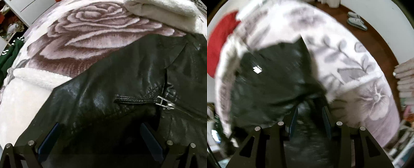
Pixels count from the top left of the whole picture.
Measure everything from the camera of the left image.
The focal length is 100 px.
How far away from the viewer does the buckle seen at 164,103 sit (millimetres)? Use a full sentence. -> Looking through the camera, the buckle seen at 164,103 is about 111 millimetres away.
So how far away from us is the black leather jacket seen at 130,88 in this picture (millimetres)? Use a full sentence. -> The black leather jacket seen at 130,88 sits 124 millimetres from the camera.
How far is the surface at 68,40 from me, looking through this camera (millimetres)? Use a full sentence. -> The surface at 68,40 has a depth from the camera of 211 millimetres.
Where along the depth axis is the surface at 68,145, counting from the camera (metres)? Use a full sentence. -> In camera coordinates, the surface at 68,145 has a depth of 0.102 metres.
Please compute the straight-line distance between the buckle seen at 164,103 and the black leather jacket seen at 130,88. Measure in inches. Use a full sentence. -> The segment joining the buckle seen at 164,103 and the black leather jacket seen at 130,88 has a length of 2.1 inches.
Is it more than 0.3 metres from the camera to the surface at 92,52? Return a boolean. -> False
